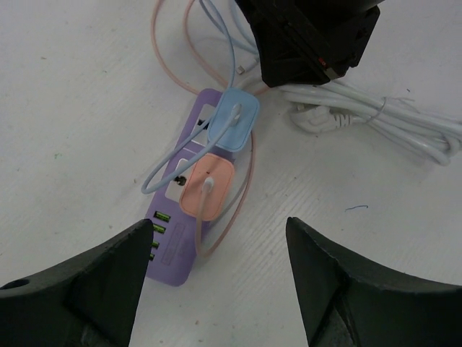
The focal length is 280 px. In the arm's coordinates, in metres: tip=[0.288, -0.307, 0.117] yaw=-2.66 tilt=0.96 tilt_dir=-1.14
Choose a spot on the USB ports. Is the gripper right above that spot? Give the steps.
USB ports: at (160, 218)
Spot straight below the gripper: (215, 217)
Offset right in the picture ≈ -0.043 m
Offset up in the picture ≈ 0.000 m
Picture right, in the arm's axes = (cos(yaw), sin(yaw)) = (cos(-2.66), sin(-2.66)) = (-0.886, -0.463)
Picture up, in the arm's axes = (-sin(yaw), cos(yaw)) = (0.463, -0.886)
Move = offset right × picture right + offset up × picture up = -0.043 × (-0.886, -0.463) + 0.000 × (0.463, -0.886) = (0.038, 0.020) m
Goal = tip + move = (0.288, -0.307) + (0.038, 0.020) = (0.326, -0.287) m
Length of the move = √(0.038² + 0.020²) = 0.043 m
Lined up (within 0.02 m)? 0.043 ≥ 0.02, so no
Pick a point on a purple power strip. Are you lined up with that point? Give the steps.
Purple power strip: at (172, 254)
Spot straight below the gripper: (215, 217)
Offset right in the picture ≈ -0.034 m
Offset up in the picture ≈ -0.028 m
Picture right, in the arm's axes = (cos(yaw), sin(yaw)) = (cos(-2.66), sin(-2.66)) = (-0.886, -0.463)
Picture up, in the arm's axes = (-sin(yaw), cos(yaw)) = (0.463, -0.886)
Move = offset right × picture right + offset up × picture up = -0.034 × (-0.886, -0.463) + (-0.028) × (0.463, -0.886) = (0.017, 0.041) m
Goal = tip + move = (0.288, -0.307) + (0.017, 0.041) = (0.305, -0.266) m
Length of the move = √(0.017² + 0.041²) = 0.044 m
Lined up (within 0.02 m)? 0.044 ≥ 0.02, so no
